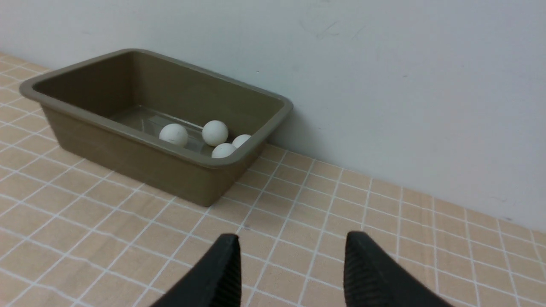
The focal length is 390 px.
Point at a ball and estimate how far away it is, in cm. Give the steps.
Pixel: (215, 129)
Endpoints: (201, 133), (227, 133)
Size in the image = 227 - 201 = 26 px
Real size ≈ 3.9 cm
Distance = focal length · real size / size in the image = 390 · 3.9 / 26 = 58.5 cm
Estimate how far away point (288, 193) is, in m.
0.543
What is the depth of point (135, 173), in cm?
49.7
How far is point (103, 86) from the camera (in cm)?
59.6
